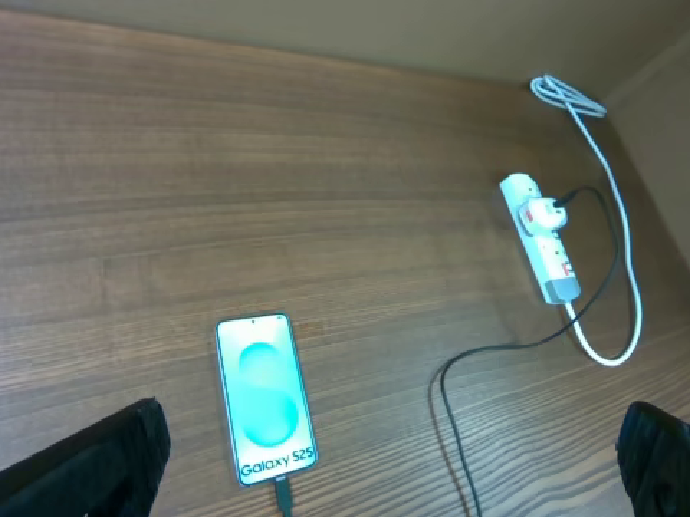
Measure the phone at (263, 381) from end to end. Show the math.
Real span ≈ 14.4 cm
Edges: (253, 317), (278, 476)
Span in the image = √((278 - 253)² + (476 - 317)²) = 161 px
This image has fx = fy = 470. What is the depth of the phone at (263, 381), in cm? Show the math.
Distance = focal length × real span / span in the image = 470 × 14.4 / 161 = 42.0 cm
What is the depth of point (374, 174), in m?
0.60
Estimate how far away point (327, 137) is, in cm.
59.1
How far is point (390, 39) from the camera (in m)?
0.66
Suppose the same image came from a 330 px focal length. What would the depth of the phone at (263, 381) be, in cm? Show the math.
Distance = focal length × real span / span in the image = 330 × 14.4 / 161 = 29.5 cm
